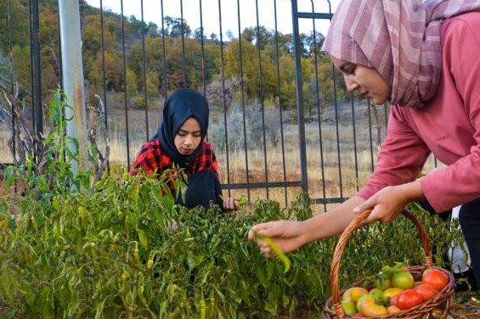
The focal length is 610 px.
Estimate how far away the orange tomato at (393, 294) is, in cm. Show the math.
Edges: (384, 301), (398, 288)
Physical size ~ 7.0 cm
Apparent size = sqrt((398 - 384)**2 + (301 - 288)**2) = 19 px
Depth = focal length * physical size / apparent size = 610 * 7.0 / 19 = 224.7 cm
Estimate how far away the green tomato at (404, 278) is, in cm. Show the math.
Edges: (391, 280), (414, 280)
Physical size ~ 8.8 cm
Apparent size = 414 - 391 = 23 px
Depth = focal length * physical size / apparent size = 610 * 8.8 / 23 = 233.4 cm
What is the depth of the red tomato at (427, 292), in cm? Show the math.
Edges: (420, 283), (432, 298)
Physical size ~ 6.8 cm
Apparent size = sqrt((432 - 420)**2 + (298 - 283)**2) = 19 px
Depth = focal length * physical size / apparent size = 610 * 6.8 / 19 = 218.3 cm
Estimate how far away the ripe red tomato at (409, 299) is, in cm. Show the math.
Edges: (396, 305), (421, 296)
Physical size ~ 9.3 cm
Apparent size = sqrt((421 - 396)**2 + (305 - 296)**2) = 27 px
Depth = focal length * physical size / apparent size = 610 * 9.3 / 27 = 210.1 cm
